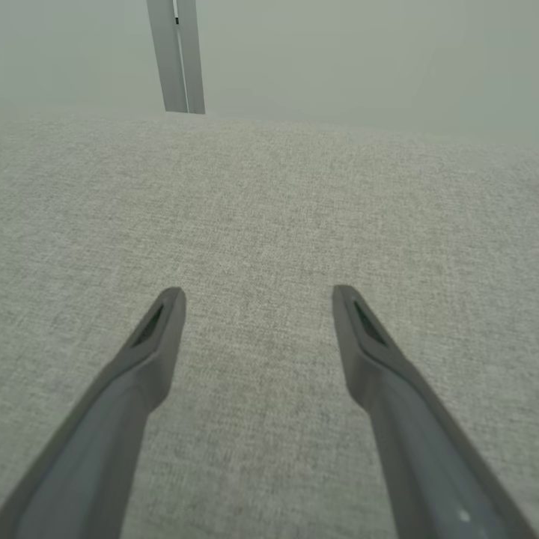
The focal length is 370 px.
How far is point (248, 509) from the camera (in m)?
0.091
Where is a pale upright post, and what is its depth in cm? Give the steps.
Location: (176, 52)
Edges: (155, 58), (199, 55)
Span in the image = √((199 - 155)² + (58 - 55)²) = 44 px
True span ≈ 7.4 cm
Distance = focal length · true span / span in the image = 370 · 7.4 / 44 = 62.2 cm
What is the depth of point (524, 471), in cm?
9.6
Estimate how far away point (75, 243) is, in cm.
16.4
